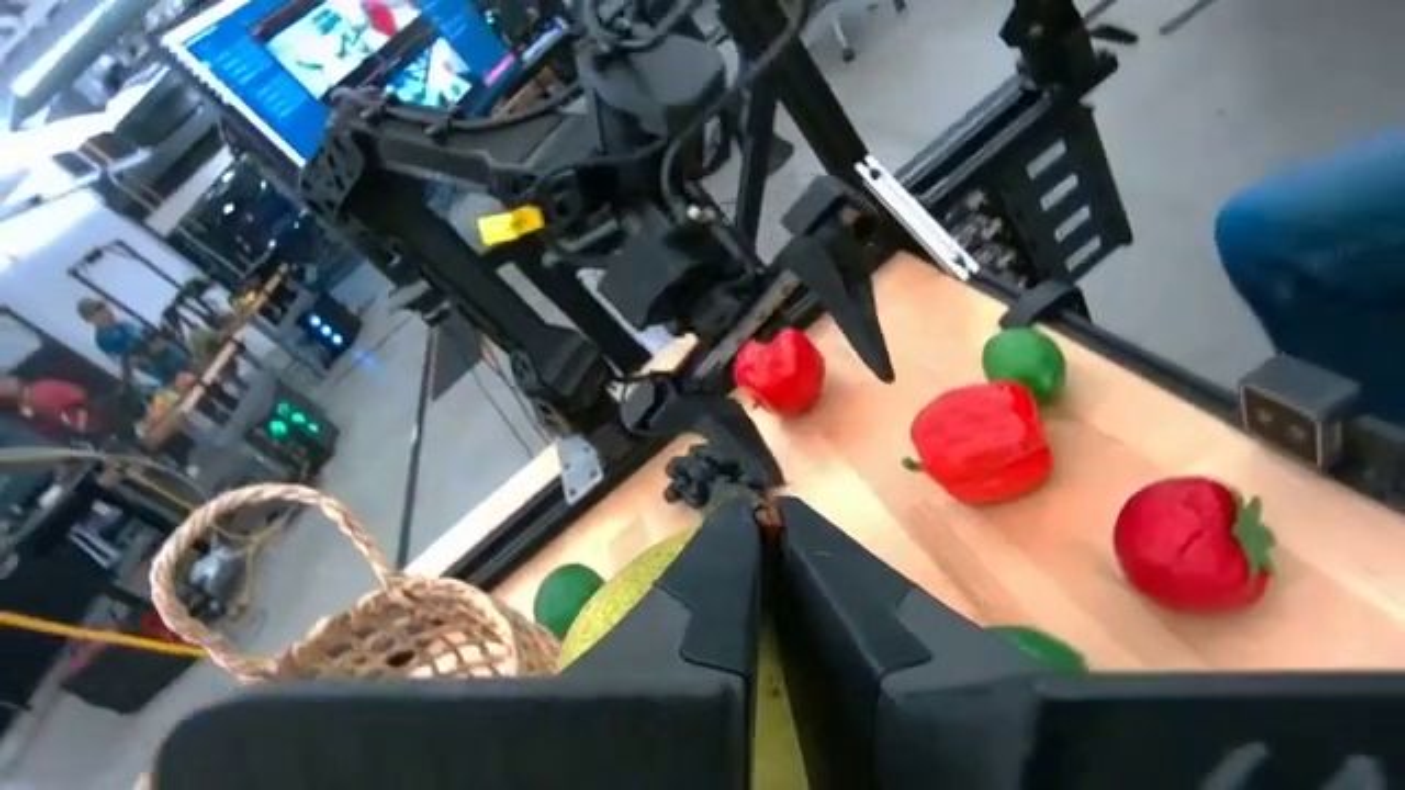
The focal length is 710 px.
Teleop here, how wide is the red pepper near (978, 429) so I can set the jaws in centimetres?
~7.6 centimetres

